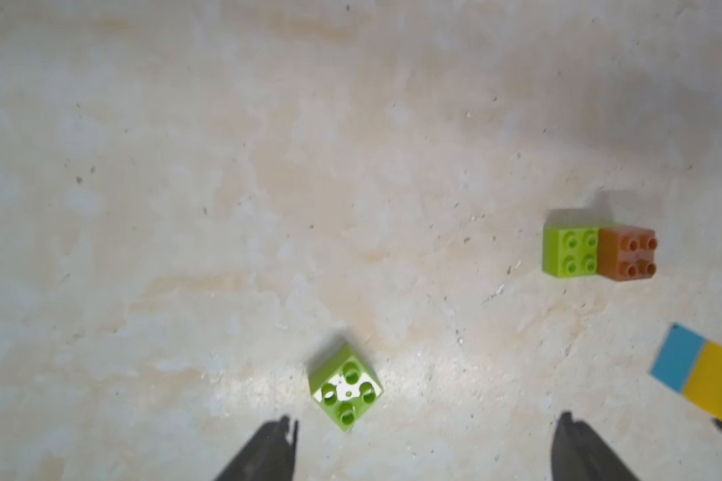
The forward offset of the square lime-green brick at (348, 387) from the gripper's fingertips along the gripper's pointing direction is 117 mm.
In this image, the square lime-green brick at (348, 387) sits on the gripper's left.
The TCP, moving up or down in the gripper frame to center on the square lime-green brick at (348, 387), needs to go 129 mm down.
